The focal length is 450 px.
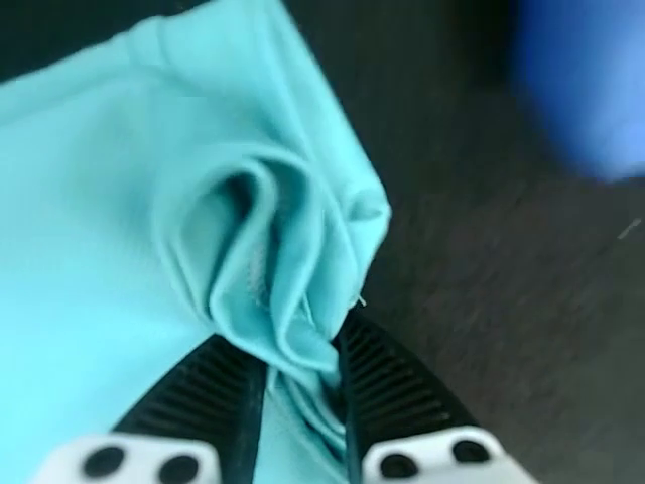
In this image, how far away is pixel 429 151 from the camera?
3.97 inches

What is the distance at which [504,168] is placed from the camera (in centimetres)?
10.3

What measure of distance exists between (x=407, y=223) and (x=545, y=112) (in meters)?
0.038

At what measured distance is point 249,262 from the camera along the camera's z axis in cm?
10.8

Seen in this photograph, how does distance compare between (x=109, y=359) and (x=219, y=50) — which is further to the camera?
(x=109, y=359)

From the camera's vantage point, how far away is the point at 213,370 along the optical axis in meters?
0.098

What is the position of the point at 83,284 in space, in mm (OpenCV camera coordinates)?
(-62, 10, 112)

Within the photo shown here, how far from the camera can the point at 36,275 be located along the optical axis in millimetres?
110

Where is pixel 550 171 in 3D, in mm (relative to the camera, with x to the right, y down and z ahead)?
(49, -16, 103)

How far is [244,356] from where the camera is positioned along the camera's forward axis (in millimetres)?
105

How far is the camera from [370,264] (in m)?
0.115

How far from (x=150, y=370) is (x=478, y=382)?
0.095 meters

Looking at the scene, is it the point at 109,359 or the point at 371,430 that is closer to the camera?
the point at 371,430

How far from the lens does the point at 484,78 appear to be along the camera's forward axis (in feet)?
0.304

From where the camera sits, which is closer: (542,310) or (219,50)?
(219,50)

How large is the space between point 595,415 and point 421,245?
0.089 meters

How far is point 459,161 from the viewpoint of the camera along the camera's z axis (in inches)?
4.02

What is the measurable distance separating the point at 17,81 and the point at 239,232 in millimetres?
54

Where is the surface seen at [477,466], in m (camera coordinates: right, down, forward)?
(0.023, 0.036, 0.074)

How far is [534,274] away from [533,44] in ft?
0.182

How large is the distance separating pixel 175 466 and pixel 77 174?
0.213 ft
